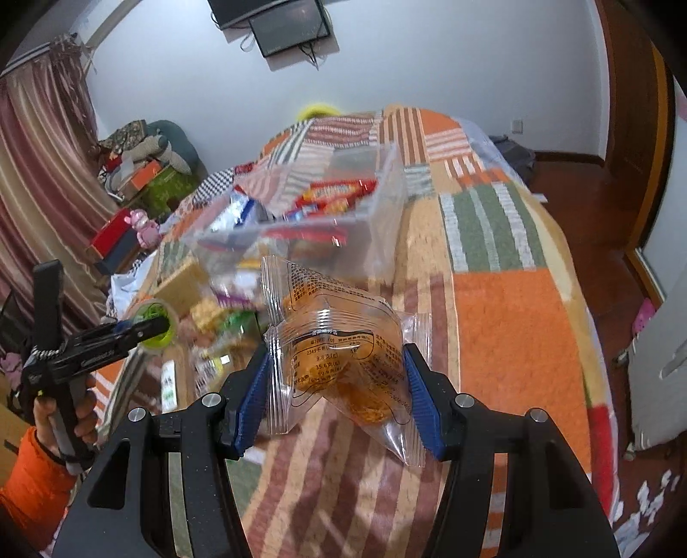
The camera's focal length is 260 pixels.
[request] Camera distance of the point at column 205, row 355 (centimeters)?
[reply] Approx. 17.5 cm
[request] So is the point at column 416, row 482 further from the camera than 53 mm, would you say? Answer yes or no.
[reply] Yes
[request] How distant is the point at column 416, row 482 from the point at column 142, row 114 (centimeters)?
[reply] Approx. 230.5 cm
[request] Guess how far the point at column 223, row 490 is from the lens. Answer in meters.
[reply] Approx. 0.042 m
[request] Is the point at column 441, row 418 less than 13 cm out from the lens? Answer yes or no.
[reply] Yes
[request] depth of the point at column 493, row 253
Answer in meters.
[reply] Approx. 0.218 m
